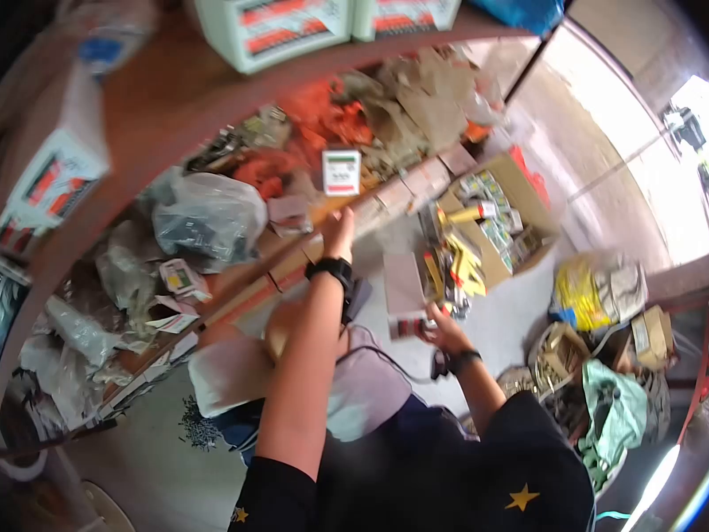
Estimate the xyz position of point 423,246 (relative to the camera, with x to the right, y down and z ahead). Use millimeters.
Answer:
(232, -65, 902)

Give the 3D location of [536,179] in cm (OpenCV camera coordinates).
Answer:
(77.6, -36.8, 92.7)

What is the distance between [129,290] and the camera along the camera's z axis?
39.5 centimetres

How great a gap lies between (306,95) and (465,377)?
634mm

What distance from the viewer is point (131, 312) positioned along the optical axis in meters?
0.42

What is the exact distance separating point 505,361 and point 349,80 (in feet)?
3.31

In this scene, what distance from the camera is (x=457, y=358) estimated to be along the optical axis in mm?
472

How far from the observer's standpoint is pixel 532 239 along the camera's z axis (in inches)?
34.51

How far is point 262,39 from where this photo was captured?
5.97 inches

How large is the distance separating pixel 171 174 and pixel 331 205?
33.6cm

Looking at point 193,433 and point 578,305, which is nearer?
point 193,433

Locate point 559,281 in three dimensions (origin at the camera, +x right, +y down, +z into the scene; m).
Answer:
(0.831, 0.058, 0.870)

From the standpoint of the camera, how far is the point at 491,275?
857 millimetres

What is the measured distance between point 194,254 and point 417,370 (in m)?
0.72

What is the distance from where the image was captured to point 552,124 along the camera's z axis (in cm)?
116.9

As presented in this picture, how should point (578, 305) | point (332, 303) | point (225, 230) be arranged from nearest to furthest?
point (332, 303), point (225, 230), point (578, 305)

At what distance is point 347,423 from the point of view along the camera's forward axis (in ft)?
1.09

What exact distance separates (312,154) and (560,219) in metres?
1.07

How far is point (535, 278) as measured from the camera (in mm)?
887

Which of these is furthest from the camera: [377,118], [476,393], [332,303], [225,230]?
[377,118]

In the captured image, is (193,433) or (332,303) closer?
(332,303)

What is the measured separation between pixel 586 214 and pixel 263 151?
4.752ft

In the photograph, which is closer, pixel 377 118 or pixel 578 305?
pixel 377 118
